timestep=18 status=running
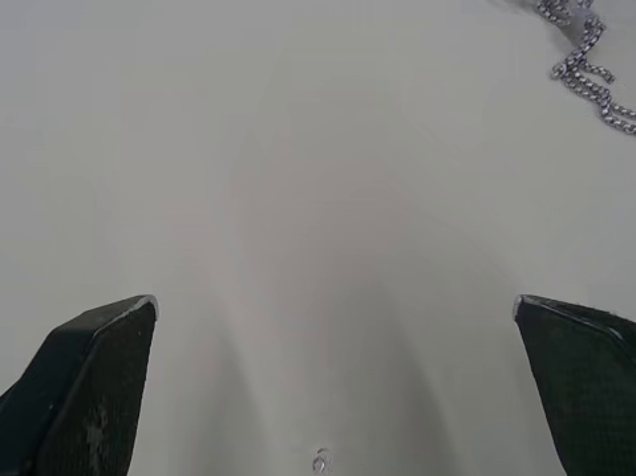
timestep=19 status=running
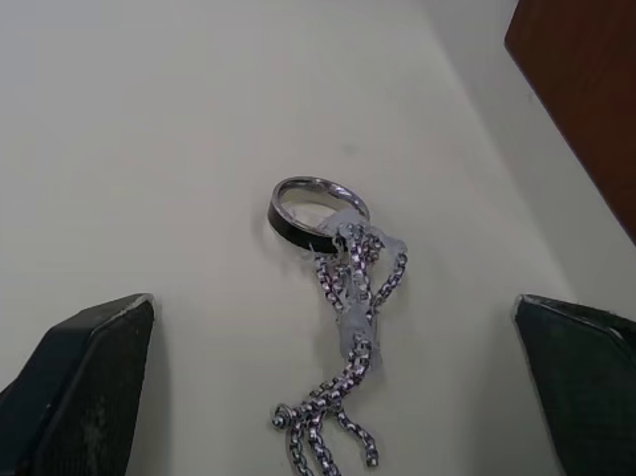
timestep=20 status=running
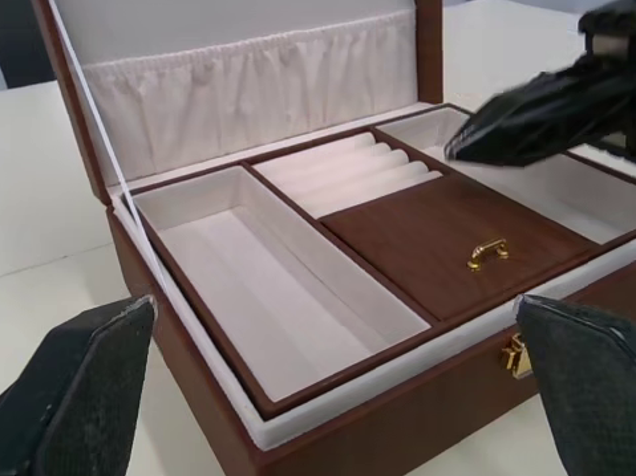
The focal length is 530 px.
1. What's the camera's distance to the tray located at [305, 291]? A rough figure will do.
0.23 metres
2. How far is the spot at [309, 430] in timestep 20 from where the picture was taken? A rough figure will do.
0.15 metres
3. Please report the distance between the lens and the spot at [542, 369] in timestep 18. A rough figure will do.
0.09 metres
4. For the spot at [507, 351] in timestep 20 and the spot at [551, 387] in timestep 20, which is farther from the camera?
the spot at [507, 351] in timestep 20
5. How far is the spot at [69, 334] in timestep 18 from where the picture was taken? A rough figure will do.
0.07 metres
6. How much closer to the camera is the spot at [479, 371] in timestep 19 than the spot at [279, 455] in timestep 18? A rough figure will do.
0.02 metres
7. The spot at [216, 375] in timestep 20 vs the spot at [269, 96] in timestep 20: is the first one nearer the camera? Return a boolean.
true
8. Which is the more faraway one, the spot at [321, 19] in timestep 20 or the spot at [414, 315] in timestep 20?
the spot at [321, 19] in timestep 20
